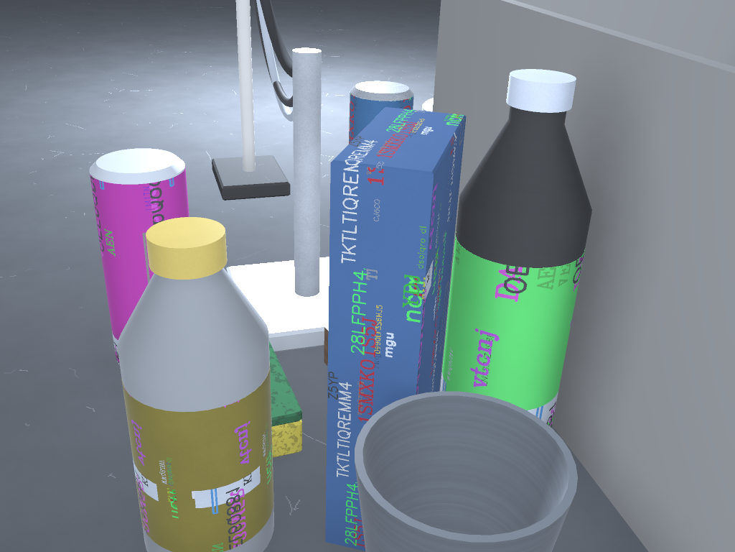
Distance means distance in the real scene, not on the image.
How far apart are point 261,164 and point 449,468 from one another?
1.772ft

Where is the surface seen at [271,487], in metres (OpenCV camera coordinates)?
(-0.044, 0.098, 0.341)

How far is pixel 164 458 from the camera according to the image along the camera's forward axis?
0.982 feet

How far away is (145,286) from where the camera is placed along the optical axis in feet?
1.42

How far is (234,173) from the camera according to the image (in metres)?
0.76

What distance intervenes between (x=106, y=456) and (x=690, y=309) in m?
0.30

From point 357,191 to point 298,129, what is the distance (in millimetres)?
225

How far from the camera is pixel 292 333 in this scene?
49.1cm

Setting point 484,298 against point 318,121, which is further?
point 318,121

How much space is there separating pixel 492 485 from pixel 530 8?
0.877 ft

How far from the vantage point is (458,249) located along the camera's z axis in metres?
0.37

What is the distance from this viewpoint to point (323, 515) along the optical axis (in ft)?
1.20

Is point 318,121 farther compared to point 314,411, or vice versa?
point 318,121

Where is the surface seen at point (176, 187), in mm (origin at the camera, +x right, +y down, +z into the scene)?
(-109, -50, 420)

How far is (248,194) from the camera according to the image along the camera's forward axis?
2.418 feet

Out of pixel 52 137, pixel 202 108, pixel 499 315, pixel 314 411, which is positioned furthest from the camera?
pixel 202 108

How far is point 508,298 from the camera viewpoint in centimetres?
35.5
